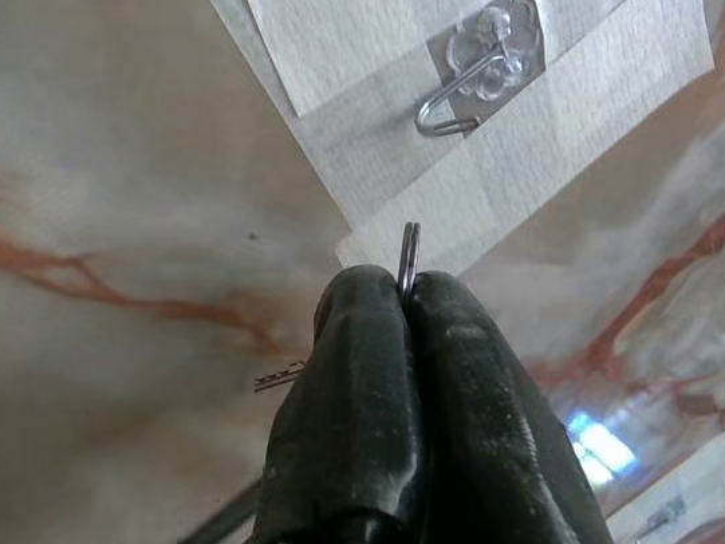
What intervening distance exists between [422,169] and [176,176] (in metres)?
0.06

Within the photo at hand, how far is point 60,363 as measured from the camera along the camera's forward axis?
11.6 centimetres

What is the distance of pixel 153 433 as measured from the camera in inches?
5.32

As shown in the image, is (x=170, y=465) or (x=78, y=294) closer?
(x=78, y=294)

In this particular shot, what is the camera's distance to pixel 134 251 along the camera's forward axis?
11.0 centimetres

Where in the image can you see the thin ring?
[409,257]

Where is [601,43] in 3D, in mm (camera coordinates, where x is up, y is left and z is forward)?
(55, -57, 130)

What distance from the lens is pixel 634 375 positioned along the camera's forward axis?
0.22m

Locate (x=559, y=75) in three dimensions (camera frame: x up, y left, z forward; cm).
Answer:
(4.7, -4.7, 13.0)

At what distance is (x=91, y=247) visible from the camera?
0.11m

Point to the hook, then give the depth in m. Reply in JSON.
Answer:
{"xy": [465, 77], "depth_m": 0.120}

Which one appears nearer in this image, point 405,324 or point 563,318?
point 405,324

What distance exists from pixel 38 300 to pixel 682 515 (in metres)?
0.35

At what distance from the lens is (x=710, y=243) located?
0.621 feet

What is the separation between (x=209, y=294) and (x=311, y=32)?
6.0 cm

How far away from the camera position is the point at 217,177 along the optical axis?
0.11 meters

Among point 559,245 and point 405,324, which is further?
point 559,245

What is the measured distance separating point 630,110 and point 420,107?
63mm

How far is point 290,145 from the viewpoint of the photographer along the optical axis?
0.368ft
